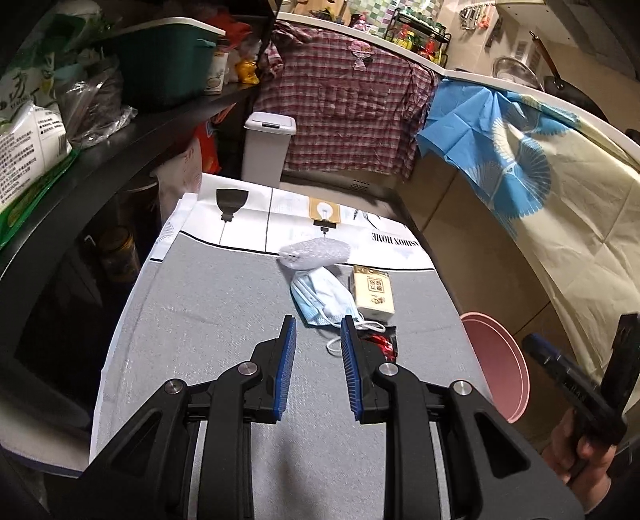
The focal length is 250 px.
Is it the case that point (407, 141) is closer to the camera than point (193, 418)? True or false?
False.
Range to point (233, 314)? No need to be exact. Reply in plain English.
About 26 centimetres.
How far is point (484, 349) from me, looking through this camera? No need to be exact. Reply in plain English.
It's roughly 46 centimetres from the lens.
In this image, which is closer: point (477, 200) or point (317, 107)? Reply in plain English.
Looks like point (477, 200).
How much distance separates the camera from point (426, 177)? No need to be exact. Reply in plain English.
Its depth is about 100 centimetres.
